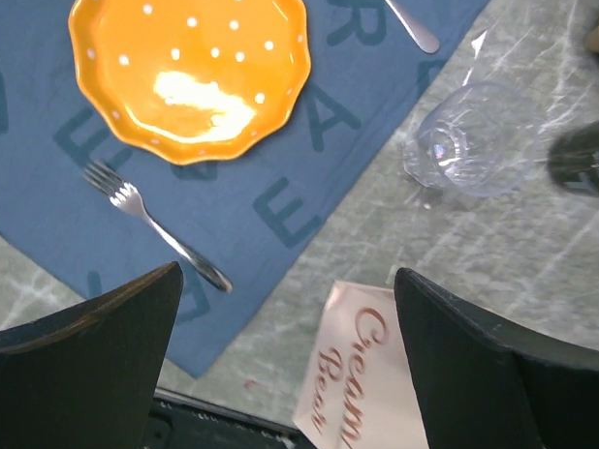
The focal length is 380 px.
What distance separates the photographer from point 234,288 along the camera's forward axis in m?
0.36

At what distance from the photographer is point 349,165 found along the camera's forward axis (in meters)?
0.36

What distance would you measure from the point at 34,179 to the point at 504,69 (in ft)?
1.47

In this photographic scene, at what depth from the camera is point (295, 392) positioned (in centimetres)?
37.5

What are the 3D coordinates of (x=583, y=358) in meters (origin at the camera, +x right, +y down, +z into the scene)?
(0.051, 0.024, 0.066)

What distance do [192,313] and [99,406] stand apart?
0.888 ft

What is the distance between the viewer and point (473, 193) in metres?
0.37

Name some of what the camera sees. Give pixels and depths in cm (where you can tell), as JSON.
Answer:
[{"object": "blue placemat", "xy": [285, 169], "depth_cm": 35.3}, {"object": "clear glass", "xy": [468, 140]}]

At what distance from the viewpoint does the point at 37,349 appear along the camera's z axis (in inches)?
2.74

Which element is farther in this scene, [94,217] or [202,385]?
[202,385]

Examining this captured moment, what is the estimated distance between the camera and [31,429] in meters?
0.07

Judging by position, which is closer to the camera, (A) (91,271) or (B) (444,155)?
(A) (91,271)

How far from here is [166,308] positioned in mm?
133

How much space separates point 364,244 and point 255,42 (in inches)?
8.24

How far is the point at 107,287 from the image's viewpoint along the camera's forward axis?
1.125 feet

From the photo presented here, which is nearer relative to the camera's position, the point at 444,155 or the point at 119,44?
the point at 119,44

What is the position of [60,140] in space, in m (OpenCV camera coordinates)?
(-0.210, -0.074, 0.333)

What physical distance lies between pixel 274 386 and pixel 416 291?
29.3 centimetres
